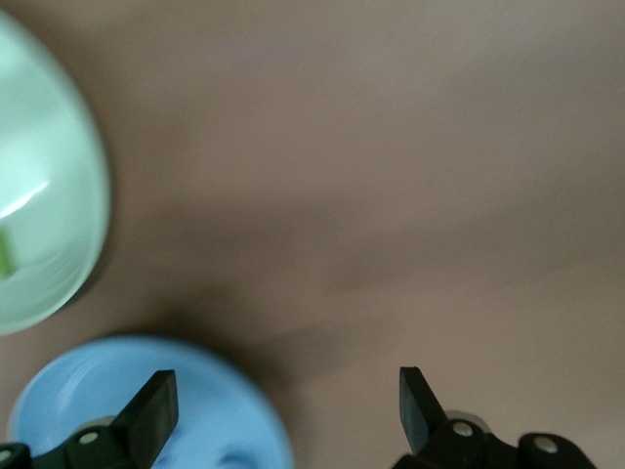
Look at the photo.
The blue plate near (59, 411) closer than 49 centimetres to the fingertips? Yes
